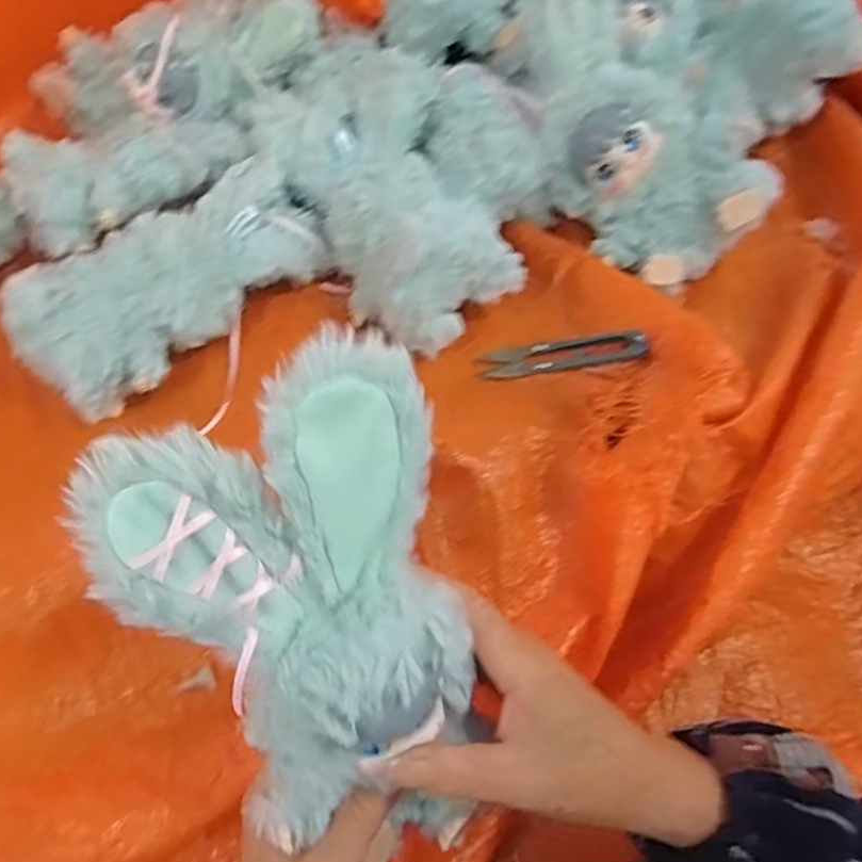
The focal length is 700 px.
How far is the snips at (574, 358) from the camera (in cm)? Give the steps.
Opposite edges: (478, 370), (650, 344)
Actual size: about 11.2 cm
Size in pixels = sqrt((650 - 478)^2 + (370 - 344)^2) = 174 px
Distance = focal length * actual size / size in pixels = 700 * 11.2 / 174 = 45.1 cm
